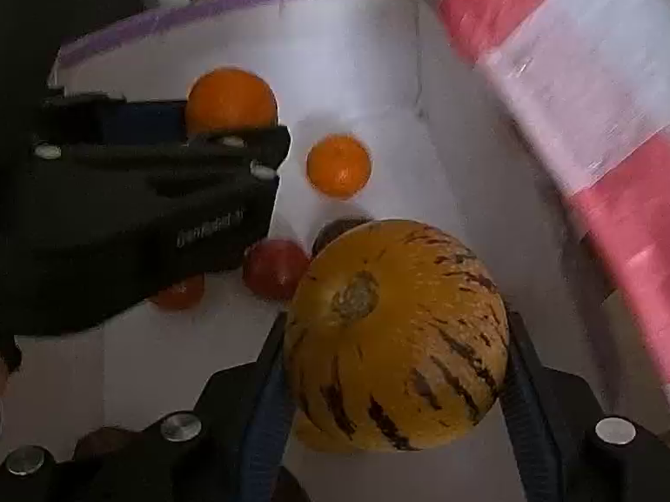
Operator: Which side of the striped yellow melon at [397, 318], right or left in the camera view, faces away from the tomato at [271, 271]?
Robot: Right
Operator: Sweeping the tomato at [271, 271] farther from the striped yellow melon: fingers go on which side of the tomato at [271, 271], left or right, in the camera view?
Robot: Right
Operator: Using a camera frame where z increases straight out from the lens, is the z value of the tomato at [271, 271] smaller than that of the striped yellow melon?
Robot: No
Operator: Moving straight at a fixed speed, which of the striped yellow melon or the orange at [339, 162] would take the camera more seconds to touch?
Robot: The orange
